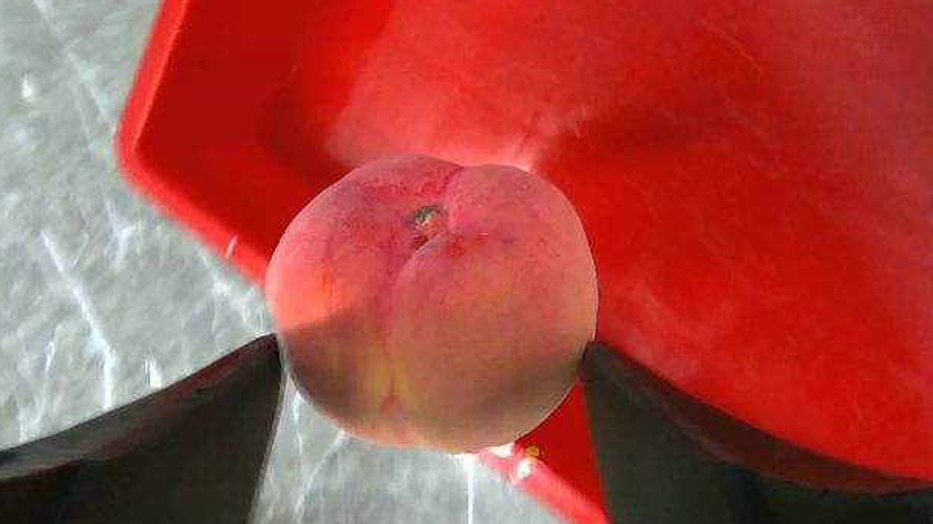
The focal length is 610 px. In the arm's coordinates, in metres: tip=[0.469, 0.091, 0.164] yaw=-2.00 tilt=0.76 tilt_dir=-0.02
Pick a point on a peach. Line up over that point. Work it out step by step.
Peach: pixel (431, 305)
Spot straight below the gripper: (428, 353)
Error right in the image ≈ 0.010 m
Error up in the image ≈ 0.018 m
Image right, in the arm's axes = (cos(yaw), sin(yaw)) = (cos(-2.00), sin(-2.00)) = (-0.416, -0.909)
Image up, in the arm's axes = (-sin(yaw), cos(yaw)) = (0.909, -0.416)
Move = error right × image right + error up × image up = 0.010 × (-0.416, -0.909) + 0.018 × (0.909, -0.416) = (0.012, -0.017) m
Target = tip + move = (0.469, 0.091) + (0.012, -0.017) = (0.481, 0.074) m
Distance to move = √(0.012² + (-0.017)²) = 0.021 m
Lined up before the move (within 0.02 m)? 0.021 ≥ 0.02, so no
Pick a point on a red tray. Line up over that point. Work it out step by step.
Red tray: pixel (717, 142)
Spot straight below the gripper: (428, 353)
Error right in the image ≈ 0.066 m
Error up in the image ≈ 0.055 m
Image right, in the arm's axes = (cos(yaw), sin(yaw)) = (cos(-2.00), sin(-2.00)) = (-0.416, -0.909)
Image up, in the arm's axes = (-sin(yaw), cos(yaw)) = (0.909, -0.416)
Move = error right × image right + error up × image up = 0.066 × (-0.416, -0.909) + 0.055 × (0.909, -0.416) = (0.023, -0.083) m
Target = tip + move = (0.469, 0.091) + (0.023, -0.083) = (0.492, 0.008) m
Distance to move = √(0.023² + (-0.083)²) = 0.086 m
Lined up before the move (within 0.02 m)? 0.086 ≥ 0.02, so no
